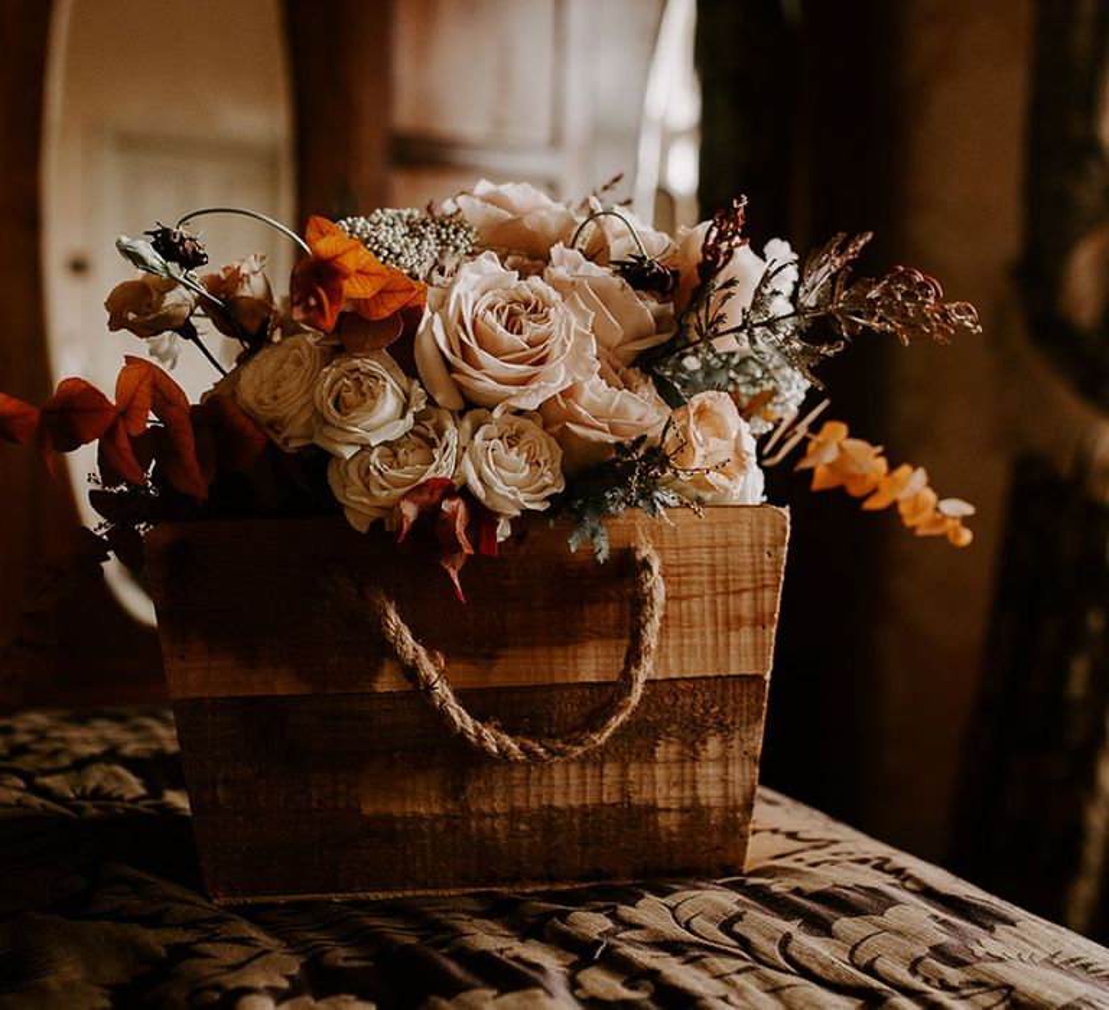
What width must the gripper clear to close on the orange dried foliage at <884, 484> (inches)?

roughly 1.2 in

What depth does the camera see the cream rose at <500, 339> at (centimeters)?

Roughly 64.7 cm from the viewpoint.

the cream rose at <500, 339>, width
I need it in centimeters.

Around 7.5 cm, I'd say.

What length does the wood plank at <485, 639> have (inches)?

It's about 11.0 in long.

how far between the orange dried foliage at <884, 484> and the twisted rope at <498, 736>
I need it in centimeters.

Just about 24.5 cm.

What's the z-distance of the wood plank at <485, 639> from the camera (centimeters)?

68.9 cm from the camera.

